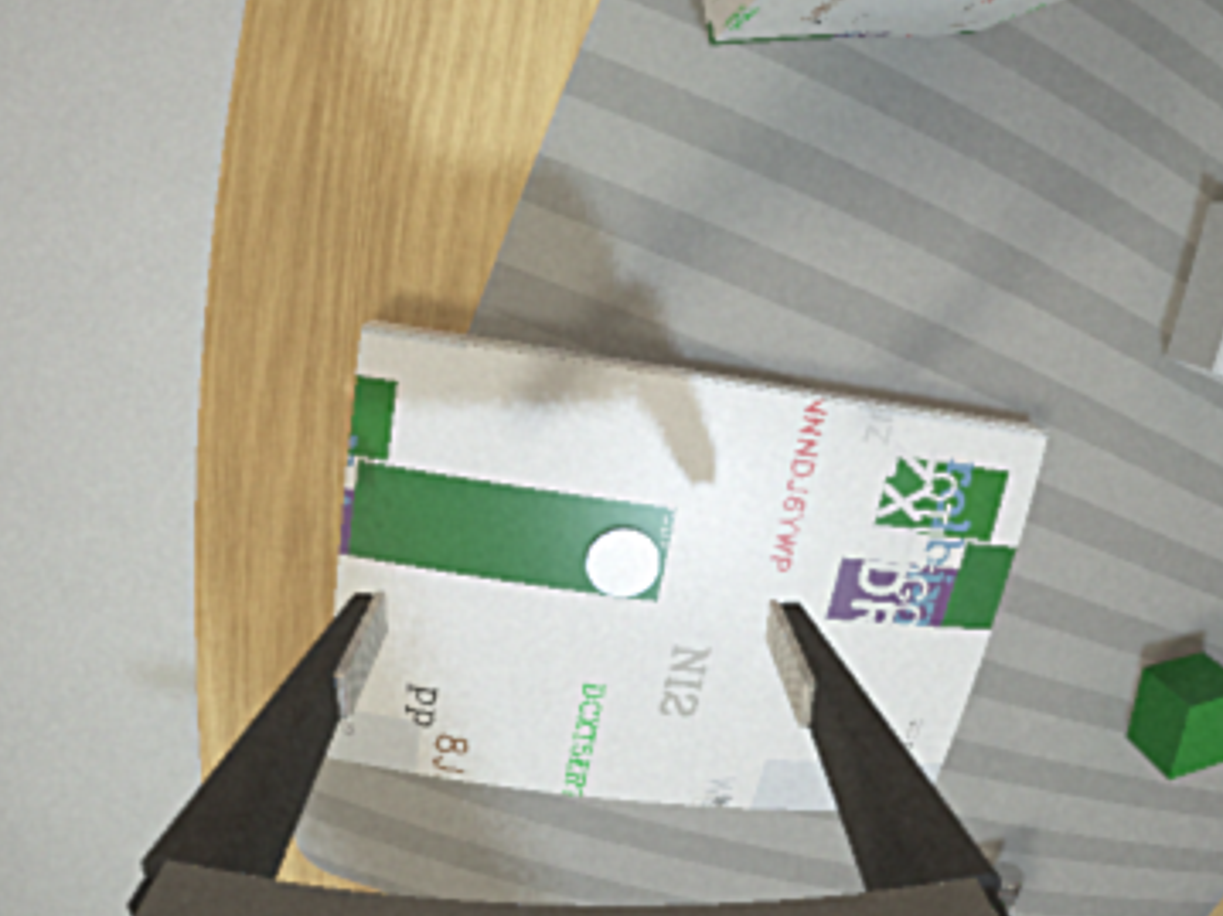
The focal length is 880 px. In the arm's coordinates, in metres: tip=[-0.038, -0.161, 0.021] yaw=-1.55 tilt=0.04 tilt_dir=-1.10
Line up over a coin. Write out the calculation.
Coin: at (621, 563)
Going straight down, the gripper lands at: (571, 532)
Offset right in the picture ≈ 0.013 m
Offset up in the picture ≈ -0.007 m
Picture right, in the arm's axes = (cos(yaw), sin(yaw)) = (cos(-1.55), sin(-1.55)) = (0.021, -1.000)
Picture up, in the arm's axes = (-sin(yaw), cos(yaw)) = (1.000, 0.021)
Move = offset right × picture right + offset up × picture up = 0.013 × (0.021, -1.000) + (-0.007) × (1.000, 0.021) = (-0.007, -0.013) m
New position = tip + move = (-0.038, -0.161) + (-0.007, -0.013) = (-0.045, -0.174) m
Distance to move = √((-0.007)² + (-0.013)²) = 0.015 m
Lined up before moving (within 0.02 m)? 0.015 < 0.02, so yes
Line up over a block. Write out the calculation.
Block: at (1187, 713)
Going straight down, the gripper lands at: (571, 532)
Offset right in the picture ≈ 0.197 m
Offset up in the picture ≈ -0.064 m
Picture right, in the arm's axes = (cos(yaw), sin(yaw)) = (cos(-1.55), sin(-1.55)) = (0.021, -1.000)
Picture up, in the arm's axes = (-sin(yaw), cos(yaw)) = (1.000, 0.021)
Move = offset right × picture right + offset up × picture up = 0.197 × (0.021, -1.000) + (-0.064) × (1.000, 0.021) = (-0.060, -0.198) m
New position = tip + move = (-0.038, -0.161) + (-0.060, -0.198) = (-0.098, -0.359) m
Distance to move = √((-0.060)² + (-0.198)²) = 0.207 m
Lined up before moving (within 0.02 m)? 0.207 ≥ 0.02, so no
